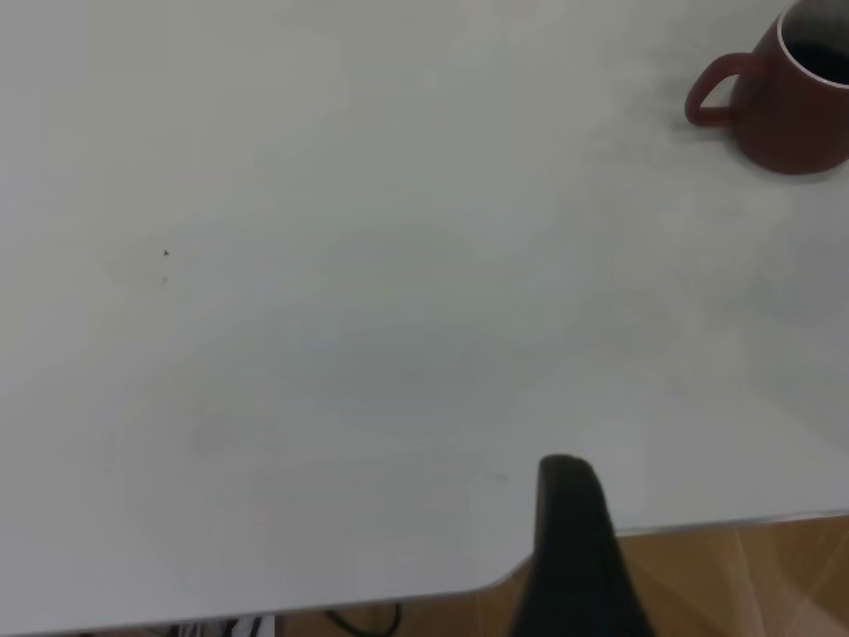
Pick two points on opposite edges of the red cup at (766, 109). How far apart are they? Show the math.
True span ≈ 9.3 cm
Edge pixels: (766, 31), (766, 170)
Span in the image = 170 - 31 = 139 px
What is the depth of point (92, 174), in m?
0.554
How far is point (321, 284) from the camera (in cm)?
51.5
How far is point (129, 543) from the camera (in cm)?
44.8
